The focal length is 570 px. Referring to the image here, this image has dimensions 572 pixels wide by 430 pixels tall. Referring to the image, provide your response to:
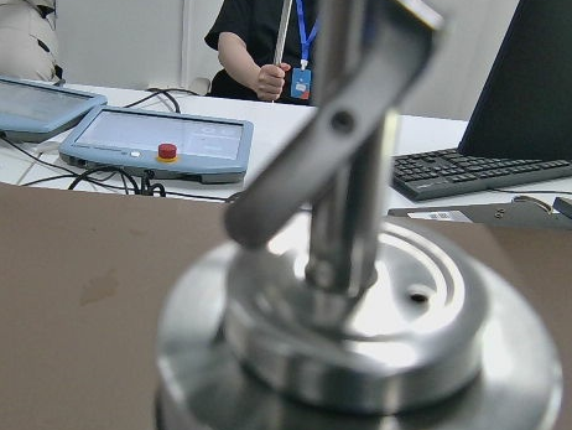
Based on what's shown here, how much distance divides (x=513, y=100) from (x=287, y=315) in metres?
0.67

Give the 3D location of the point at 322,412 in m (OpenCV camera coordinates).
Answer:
(0.008, 0.043, 0.126)

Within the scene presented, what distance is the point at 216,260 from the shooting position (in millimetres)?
164

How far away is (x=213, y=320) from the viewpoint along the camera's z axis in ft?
0.47

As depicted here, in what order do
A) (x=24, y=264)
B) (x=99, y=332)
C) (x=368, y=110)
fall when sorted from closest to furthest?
(x=368, y=110)
(x=99, y=332)
(x=24, y=264)

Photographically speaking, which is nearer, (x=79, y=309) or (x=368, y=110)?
(x=368, y=110)

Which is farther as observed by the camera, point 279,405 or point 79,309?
point 79,309

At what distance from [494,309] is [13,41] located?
1407mm

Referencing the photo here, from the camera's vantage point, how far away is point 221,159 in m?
0.91

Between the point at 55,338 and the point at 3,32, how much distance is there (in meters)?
1.16

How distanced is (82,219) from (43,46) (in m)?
0.98

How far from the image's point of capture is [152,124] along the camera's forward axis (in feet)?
3.34

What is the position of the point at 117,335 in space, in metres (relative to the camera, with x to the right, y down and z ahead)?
(-0.128, 0.091, 0.427)

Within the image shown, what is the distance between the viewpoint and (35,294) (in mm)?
454

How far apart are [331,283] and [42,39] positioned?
57.04 inches

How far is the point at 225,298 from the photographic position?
143 millimetres

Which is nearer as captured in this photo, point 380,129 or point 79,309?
point 380,129

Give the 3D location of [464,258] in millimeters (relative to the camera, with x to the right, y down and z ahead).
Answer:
(46, 11, 149)

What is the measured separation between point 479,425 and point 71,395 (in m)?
0.32

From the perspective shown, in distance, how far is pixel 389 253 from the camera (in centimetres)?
15.1

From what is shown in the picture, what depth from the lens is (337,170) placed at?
0.12m

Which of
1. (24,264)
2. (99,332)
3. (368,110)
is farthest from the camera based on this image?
(24,264)

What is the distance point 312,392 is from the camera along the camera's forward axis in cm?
12.3
